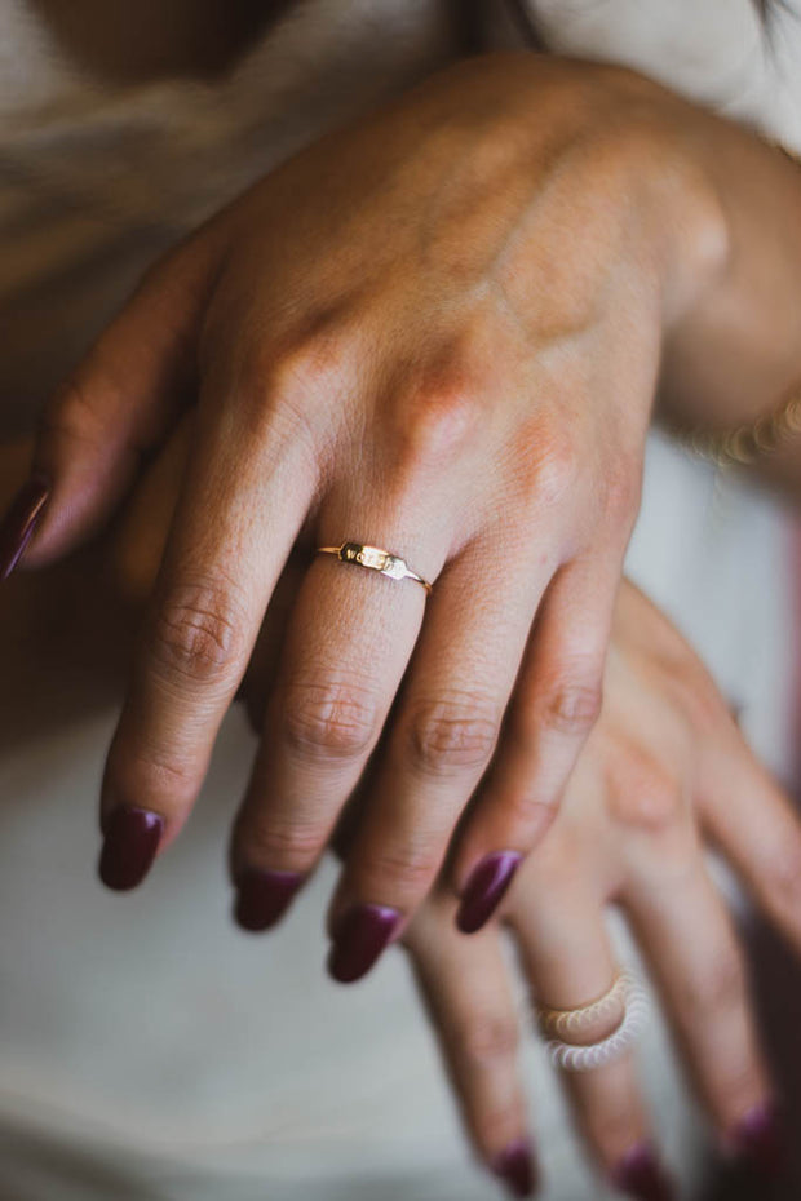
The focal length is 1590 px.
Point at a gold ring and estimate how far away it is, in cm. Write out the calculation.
Location: (375, 561)
Edges: (318, 546), (430, 585)
Apparent size = sqrt((430 - 318)**2 + (585 - 546)**2) = 119 px
True size ~ 1.8 cm
Depth = focal length * true size / apparent size = 1590 * 1.8 / 119 = 24.1 cm
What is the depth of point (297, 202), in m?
0.275
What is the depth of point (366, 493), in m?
0.244
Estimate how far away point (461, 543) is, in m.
0.249
